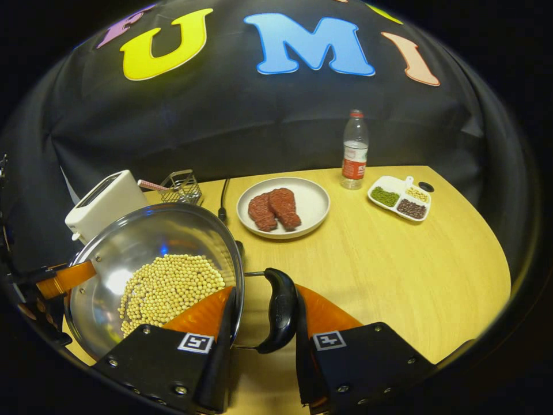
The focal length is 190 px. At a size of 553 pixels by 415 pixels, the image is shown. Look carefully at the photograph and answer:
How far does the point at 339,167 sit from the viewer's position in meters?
0.56

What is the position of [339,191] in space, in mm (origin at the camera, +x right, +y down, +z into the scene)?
(161, -46, 453)

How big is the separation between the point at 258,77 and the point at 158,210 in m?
0.44

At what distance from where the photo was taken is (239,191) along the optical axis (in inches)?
19.53

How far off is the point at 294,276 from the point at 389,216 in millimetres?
257

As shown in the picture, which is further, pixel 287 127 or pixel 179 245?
pixel 287 127

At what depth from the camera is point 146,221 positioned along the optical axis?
0.21 m

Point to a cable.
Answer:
(223, 198)

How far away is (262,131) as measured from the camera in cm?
47.1

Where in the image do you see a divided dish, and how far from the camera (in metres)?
[398,198], 0.377 metres

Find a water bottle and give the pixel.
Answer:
[354, 149]

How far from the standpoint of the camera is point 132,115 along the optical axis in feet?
1.19

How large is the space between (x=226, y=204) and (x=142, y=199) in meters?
0.23

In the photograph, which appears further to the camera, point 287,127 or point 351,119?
point 287,127

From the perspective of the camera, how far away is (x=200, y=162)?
512mm

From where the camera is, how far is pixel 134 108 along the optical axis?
0.35 meters

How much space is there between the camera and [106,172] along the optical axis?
46.7 centimetres

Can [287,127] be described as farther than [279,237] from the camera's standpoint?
Yes

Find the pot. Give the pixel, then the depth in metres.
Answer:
[148,247], 0.212 metres

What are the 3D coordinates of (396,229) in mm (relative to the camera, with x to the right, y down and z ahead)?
(250, 49, 323)

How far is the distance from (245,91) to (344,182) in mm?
377

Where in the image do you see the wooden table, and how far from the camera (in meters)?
[379, 271], 0.257 meters
